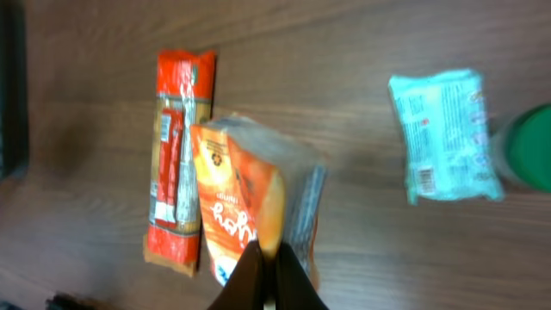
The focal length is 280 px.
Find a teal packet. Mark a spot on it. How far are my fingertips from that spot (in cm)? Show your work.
Where the fingertips would meet: at (272, 256), depth: about 9.5 cm
Teal packet: at (439, 100), depth: about 25.8 cm
Ahead = object depth - fingertip depth = 25.8 - 9.5 = 16.3 cm
Right of the fingertips: about 15.5 cm
Down from the fingertips: about -8.5 cm
Total distance = sqrt(ahead^2 + right^2 + down^2) = sqrt(16.3^2 + 15.5^2 + (-8.5)^2) = 24.0 cm
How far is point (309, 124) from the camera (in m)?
0.331
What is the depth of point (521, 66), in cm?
25.5
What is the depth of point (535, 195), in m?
0.257
